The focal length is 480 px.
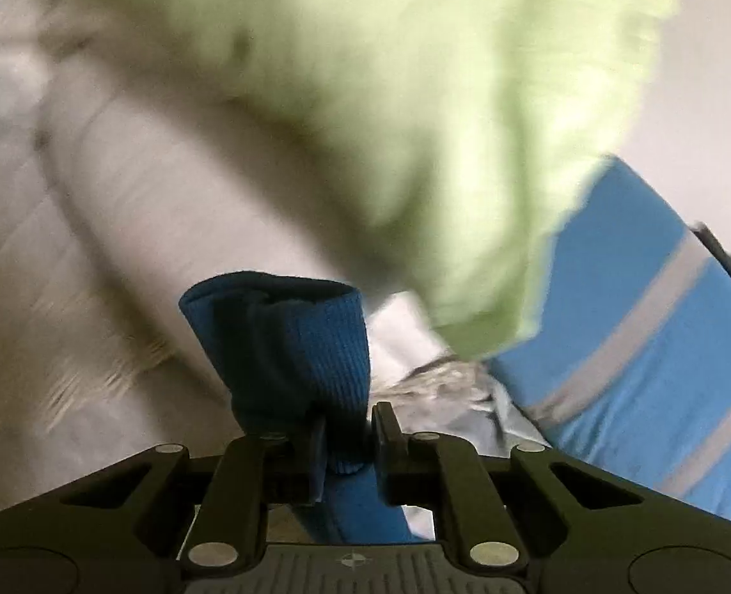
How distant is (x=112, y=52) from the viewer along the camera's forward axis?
25.9 cm

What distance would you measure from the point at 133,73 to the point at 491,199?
235mm

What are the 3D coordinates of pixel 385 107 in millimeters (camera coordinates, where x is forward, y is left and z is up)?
(181, -8, 76)

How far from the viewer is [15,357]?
237 millimetres

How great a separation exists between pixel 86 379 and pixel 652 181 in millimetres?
973

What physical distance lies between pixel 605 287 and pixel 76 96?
0.548 metres

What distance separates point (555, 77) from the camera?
0.718ft

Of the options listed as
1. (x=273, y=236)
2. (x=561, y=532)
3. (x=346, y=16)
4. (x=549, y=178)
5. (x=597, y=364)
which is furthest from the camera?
(x=597, y=364)

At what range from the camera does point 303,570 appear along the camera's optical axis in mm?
57

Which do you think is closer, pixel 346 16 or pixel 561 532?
pixel 561 532

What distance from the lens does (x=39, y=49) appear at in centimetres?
27.8

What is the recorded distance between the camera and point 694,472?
1.537ft

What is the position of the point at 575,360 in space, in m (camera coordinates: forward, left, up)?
(0.506, -0.241, -0.071)

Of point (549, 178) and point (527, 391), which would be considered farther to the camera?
point (527, 391)

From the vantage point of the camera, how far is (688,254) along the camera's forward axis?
0.491 meters

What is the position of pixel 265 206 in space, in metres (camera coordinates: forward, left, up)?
(0.249, 0.053, 0.048)

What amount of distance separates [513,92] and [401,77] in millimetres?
58

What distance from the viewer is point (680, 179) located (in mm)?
781

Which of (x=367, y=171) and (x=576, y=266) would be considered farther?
(x=576, y=266)

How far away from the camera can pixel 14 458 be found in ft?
0.672

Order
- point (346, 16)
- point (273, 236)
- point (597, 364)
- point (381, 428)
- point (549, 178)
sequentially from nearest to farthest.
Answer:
point (381, 428)
point (346, 16)
point (549, 178)
point (273, 236)
point (597, 364)

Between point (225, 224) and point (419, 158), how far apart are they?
11.9cm

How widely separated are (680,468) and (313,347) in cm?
57.7
